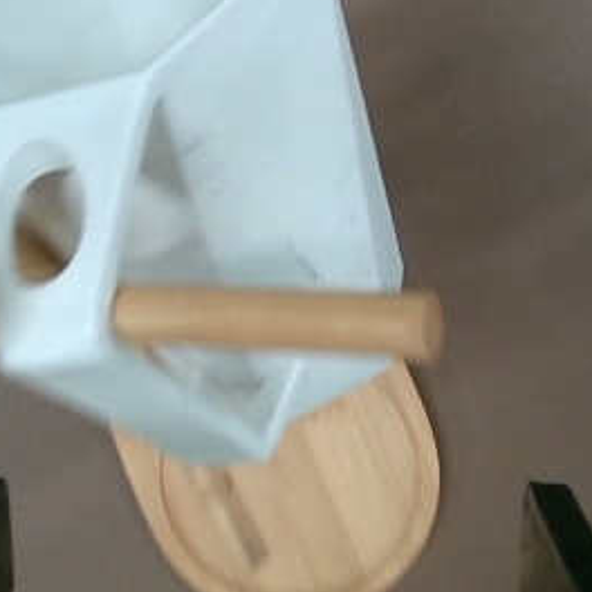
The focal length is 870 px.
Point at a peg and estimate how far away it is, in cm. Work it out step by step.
Location: (272, 317)
Edges: (112, 322), (442, 327)
Size in the image = √((442 − 112)² + (327 − 322)²) = 330 px
Real size ≈ 5.2 cm
Depth = focal length × real size / size in the image = 870 × 5.2 / 330 = 13.7 cm
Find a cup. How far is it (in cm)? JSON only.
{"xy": [250, 108], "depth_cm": 15.5}
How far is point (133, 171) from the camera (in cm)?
13.7
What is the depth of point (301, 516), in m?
0.394
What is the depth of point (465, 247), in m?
0.399
